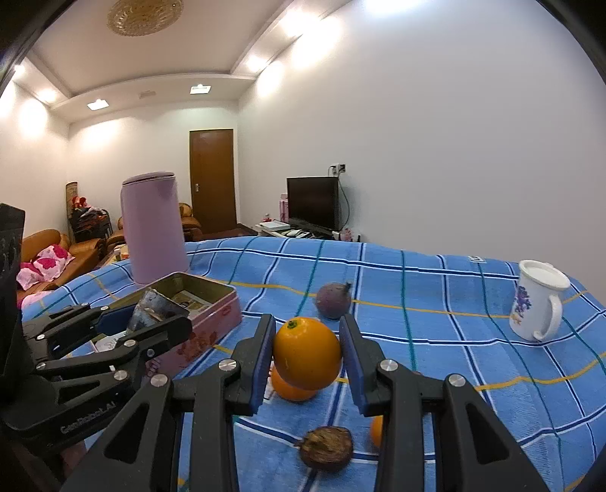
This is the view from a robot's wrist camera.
1. What's the length of the vector from point [179, 340] to point [210, 95] (m)? No need to be exact. Number only.
4.82
2. What's the length of the vector from point [268, 163] to point [351, 328] (m)? No need to be exact. Number only.
3.23
3. What's the length of the vector from point [336, 273] to point [175, 116] (m)? No need to be exact. Number only.
4.66
4. depth of point [268, 163]
[m] No need to be exact. Number only.
2.98
5. Is point [336, 273] less than 0.16m away from where the picture was taken?
no
6. What depth would a depth sensor at the camera report for point [486, 240] (m)? No need to be exact. Number only.
0.97
